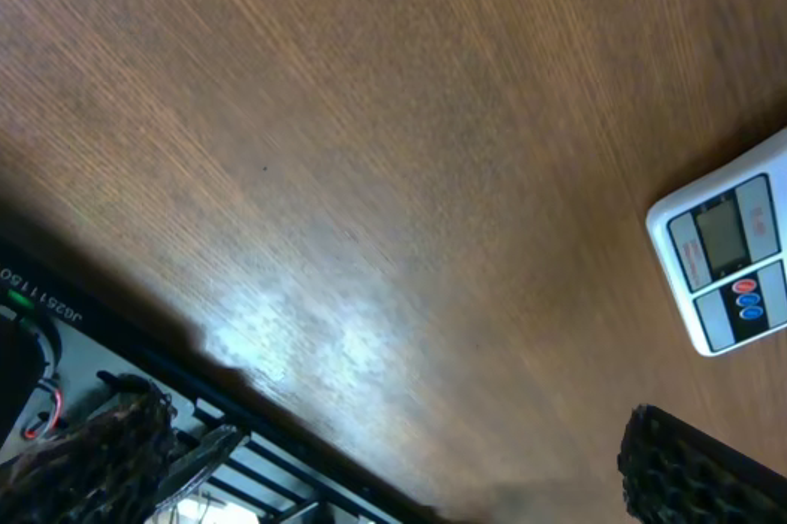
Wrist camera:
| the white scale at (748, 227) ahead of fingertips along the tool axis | 0.187 m |
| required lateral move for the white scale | Right |
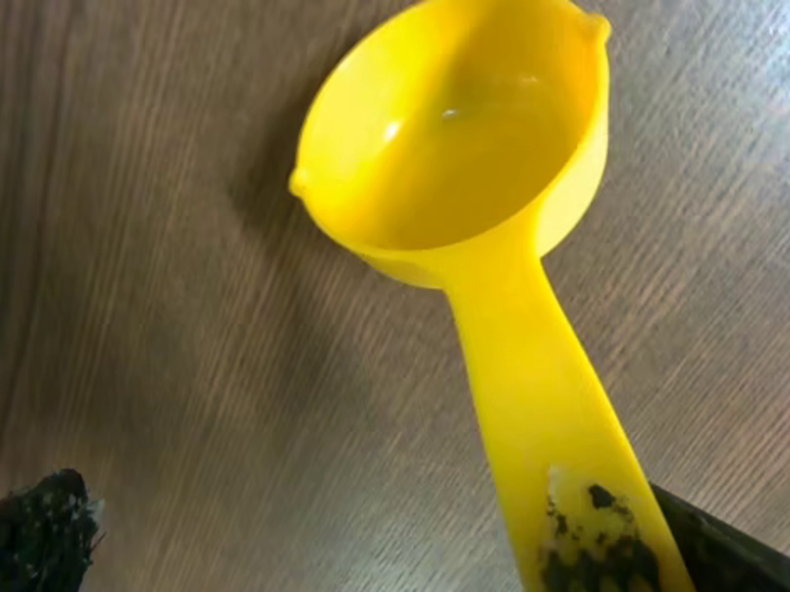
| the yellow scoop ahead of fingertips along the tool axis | 0.073 m |
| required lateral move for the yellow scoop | Right |
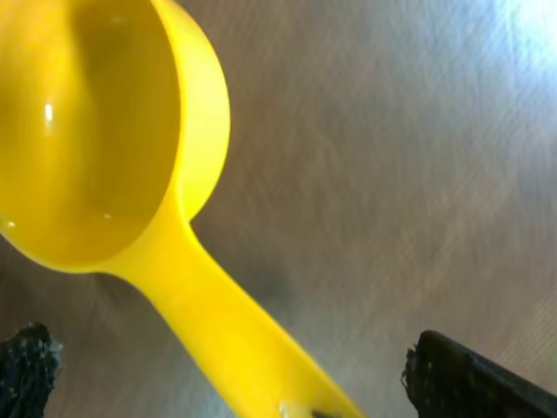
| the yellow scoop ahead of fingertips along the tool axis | 0.045 m |
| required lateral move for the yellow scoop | Left |
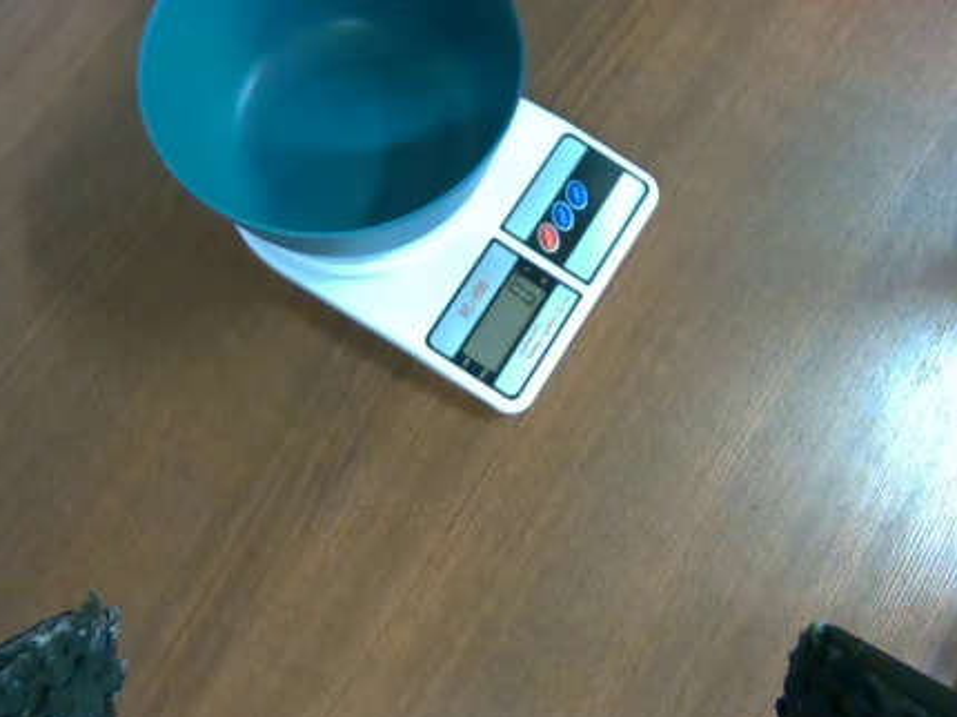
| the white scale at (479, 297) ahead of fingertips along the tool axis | 0.288 m |
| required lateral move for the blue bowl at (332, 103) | Left |
